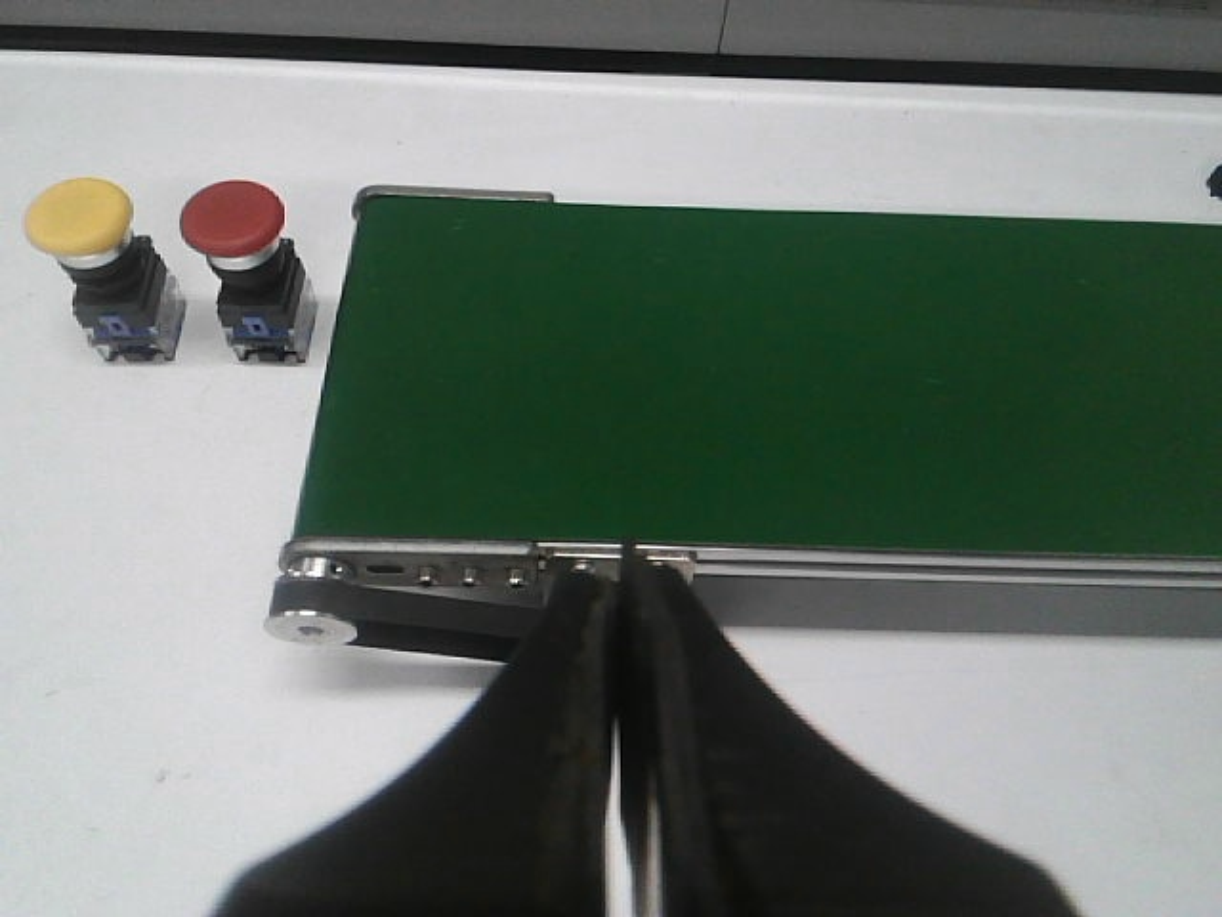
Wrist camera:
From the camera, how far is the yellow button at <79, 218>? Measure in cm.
35.7

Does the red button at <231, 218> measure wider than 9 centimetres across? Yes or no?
no

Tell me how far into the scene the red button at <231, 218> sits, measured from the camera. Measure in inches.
14.2

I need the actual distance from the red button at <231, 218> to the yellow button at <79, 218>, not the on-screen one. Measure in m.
0.056

